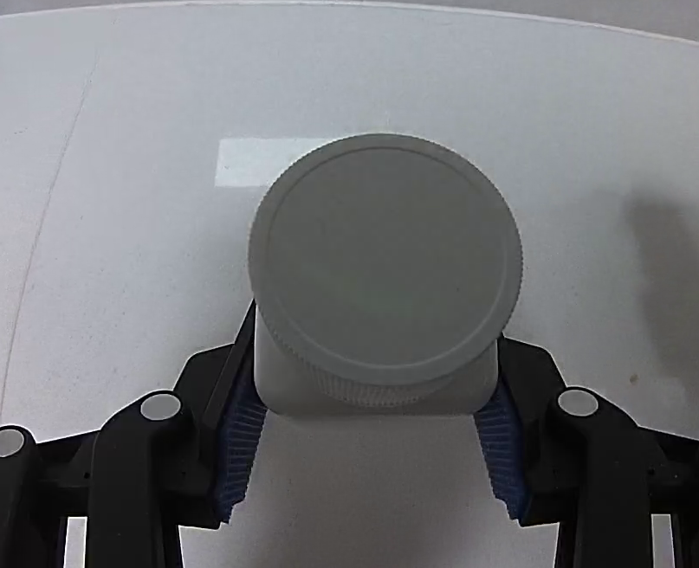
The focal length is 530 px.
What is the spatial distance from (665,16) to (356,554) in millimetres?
488

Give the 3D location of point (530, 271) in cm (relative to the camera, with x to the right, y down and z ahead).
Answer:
(9.7, -0.5, 27.8)

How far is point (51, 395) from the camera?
0.735 feet

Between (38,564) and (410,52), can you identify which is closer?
(38,564)

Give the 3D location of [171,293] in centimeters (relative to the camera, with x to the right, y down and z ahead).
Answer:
(-8.8, 0.7, 25.5)

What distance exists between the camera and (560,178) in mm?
310

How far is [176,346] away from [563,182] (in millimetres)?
242

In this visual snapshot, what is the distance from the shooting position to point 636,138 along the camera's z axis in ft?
1.10

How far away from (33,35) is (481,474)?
426mm

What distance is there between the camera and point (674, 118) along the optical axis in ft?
1.15

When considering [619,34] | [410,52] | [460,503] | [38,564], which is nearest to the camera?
[38,564]

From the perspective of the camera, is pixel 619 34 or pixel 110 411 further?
pixel 619 34

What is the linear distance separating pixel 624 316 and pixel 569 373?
0.05m

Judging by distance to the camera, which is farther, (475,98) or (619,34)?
(619,34)

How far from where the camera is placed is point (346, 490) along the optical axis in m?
0.22

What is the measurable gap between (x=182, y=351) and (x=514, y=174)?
0.702 feet

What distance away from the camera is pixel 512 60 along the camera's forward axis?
359 mm

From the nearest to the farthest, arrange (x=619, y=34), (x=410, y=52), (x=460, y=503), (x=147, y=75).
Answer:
(x=460, y=503) → (x=147, y=75) → (x=410, y=52) → (x=619, y=34)

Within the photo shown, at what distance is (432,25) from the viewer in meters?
0.37

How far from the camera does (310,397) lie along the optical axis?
0.285ft

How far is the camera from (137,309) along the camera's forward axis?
24.9 cm

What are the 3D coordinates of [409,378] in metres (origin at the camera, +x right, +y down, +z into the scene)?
(0.008, 0.013, 0.069)

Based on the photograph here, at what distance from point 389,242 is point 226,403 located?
38mm
